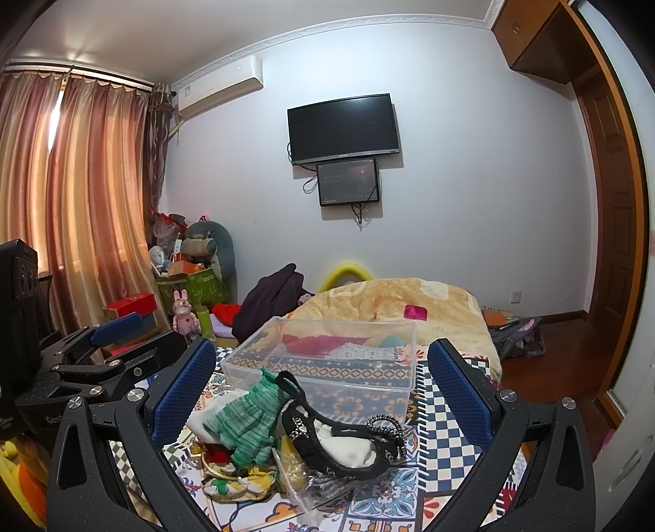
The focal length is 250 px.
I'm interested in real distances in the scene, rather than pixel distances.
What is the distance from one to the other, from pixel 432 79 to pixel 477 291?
1.559 meters

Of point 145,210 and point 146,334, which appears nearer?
point 146,334

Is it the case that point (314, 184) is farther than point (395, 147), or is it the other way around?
point (314, 184)

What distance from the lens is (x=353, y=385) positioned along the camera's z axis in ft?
0.851

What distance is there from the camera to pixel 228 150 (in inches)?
70.41

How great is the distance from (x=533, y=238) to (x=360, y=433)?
1903 millimetres

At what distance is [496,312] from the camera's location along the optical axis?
1374 mm

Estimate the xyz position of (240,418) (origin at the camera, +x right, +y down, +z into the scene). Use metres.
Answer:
(-0.084, 0.157, 0.228)

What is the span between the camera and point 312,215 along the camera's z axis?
1.743 m

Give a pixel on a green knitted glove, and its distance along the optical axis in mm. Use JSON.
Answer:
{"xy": [250, 422], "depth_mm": 227}

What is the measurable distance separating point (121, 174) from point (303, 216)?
1.503 metres

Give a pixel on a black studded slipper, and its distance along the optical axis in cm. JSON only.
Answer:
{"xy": [339, 446], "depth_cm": 19.6}

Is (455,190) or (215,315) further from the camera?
(455,190)

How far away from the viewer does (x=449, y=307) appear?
819 mm

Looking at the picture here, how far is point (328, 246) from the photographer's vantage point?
1.768 meters

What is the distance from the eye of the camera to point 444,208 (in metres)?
1.490

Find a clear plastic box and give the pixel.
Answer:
[328, 360]

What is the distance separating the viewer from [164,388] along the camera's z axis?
0.229 ft

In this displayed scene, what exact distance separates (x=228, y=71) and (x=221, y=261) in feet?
5.246

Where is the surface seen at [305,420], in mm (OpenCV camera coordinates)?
(-14, 148, 220)
